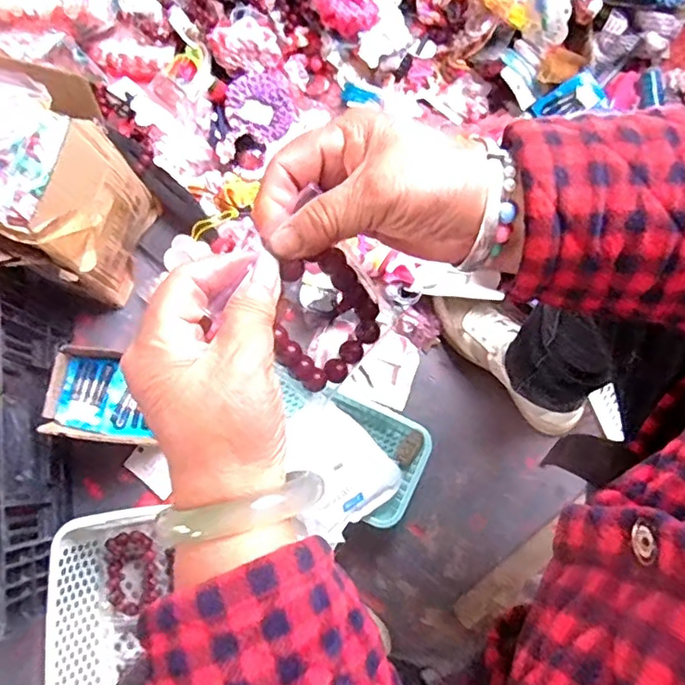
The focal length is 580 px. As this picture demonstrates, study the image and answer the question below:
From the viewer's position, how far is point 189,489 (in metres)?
0.238

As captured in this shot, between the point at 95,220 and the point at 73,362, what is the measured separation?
16.9cm

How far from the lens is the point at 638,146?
0.250 metres

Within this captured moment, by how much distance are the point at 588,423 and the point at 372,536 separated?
0.315m

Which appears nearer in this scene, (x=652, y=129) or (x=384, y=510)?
(x=652, y=129)

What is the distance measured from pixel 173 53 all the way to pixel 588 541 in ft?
2.865

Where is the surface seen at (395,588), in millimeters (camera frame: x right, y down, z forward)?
(66, 303, 724)

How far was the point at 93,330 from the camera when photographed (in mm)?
790

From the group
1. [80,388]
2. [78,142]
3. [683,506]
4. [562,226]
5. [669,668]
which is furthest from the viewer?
[80,388]

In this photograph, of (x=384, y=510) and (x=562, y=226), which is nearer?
(x=562, y=226)

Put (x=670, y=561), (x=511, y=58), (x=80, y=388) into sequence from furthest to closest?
(x=511, y=58), (x=80, y=388), (x=670, y=561)

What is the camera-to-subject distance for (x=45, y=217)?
1.845 feet

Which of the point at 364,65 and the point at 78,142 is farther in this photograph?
the point at 364,65

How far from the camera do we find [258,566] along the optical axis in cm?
22.9

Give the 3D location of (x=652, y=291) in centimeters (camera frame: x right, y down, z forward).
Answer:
(14.5, -2.4, 27.1)

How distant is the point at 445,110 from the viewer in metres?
0.851

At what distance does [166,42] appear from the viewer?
2.834 ft

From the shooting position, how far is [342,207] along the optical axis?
0.254 m

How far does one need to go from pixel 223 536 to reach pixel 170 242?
0.614 m

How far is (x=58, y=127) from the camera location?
0.593 meters

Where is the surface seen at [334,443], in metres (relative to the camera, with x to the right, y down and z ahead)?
(-0.009, 0.118, 0.689)

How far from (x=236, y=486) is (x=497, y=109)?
0.770 meters

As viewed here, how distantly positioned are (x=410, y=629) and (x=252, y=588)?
0.560m
